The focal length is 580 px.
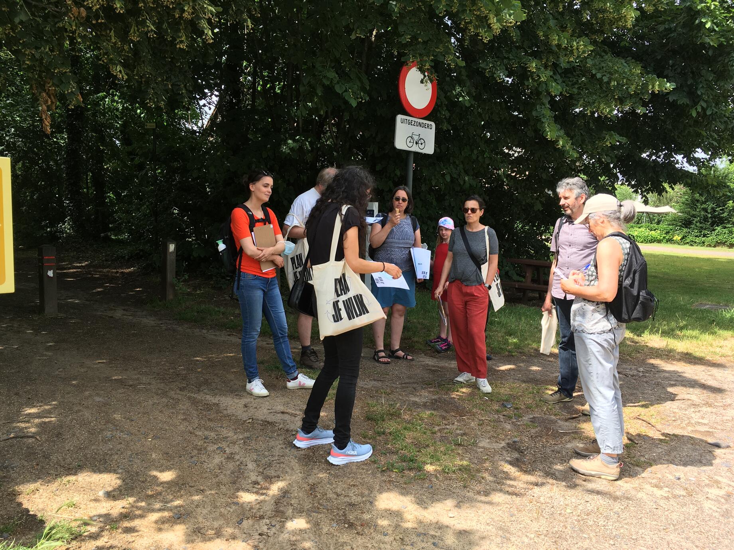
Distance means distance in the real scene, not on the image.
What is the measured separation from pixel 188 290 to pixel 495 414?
6.68m

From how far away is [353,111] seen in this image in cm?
895

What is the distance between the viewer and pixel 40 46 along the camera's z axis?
4656 mm

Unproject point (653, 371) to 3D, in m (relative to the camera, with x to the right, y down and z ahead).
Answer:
(3.11, 1.05, 6.31)

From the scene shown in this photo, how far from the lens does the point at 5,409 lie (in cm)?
432

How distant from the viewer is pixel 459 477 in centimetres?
361

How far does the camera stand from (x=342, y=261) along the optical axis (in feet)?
11.9

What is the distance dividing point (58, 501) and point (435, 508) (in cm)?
204

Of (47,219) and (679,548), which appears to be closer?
(679,548)

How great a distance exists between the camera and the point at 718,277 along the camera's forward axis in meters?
17.6

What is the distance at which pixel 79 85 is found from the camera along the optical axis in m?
12.8

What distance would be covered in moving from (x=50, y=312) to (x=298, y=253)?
447 centimetres

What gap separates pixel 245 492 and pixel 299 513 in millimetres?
388

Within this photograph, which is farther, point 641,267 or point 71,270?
point 71,270

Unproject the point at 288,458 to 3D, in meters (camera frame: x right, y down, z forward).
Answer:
(-0.51, 1.19, 3.76)

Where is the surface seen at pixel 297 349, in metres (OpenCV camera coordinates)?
(-0.79, 0.85, 6.60)

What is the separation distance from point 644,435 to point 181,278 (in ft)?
27.7

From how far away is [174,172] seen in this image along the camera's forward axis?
11.9 metres

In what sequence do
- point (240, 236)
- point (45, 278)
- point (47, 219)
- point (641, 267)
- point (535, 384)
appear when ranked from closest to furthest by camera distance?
point (641, 267), point (240, 236), point (535, 384), point (45, 278), point (47, 219)

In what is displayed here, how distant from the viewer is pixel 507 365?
6395 mm

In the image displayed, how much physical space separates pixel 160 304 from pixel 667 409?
696 cm

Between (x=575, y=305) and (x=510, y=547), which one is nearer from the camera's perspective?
(x=510, y=547)

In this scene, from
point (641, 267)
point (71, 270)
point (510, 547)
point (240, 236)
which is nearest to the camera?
point (510, 547)
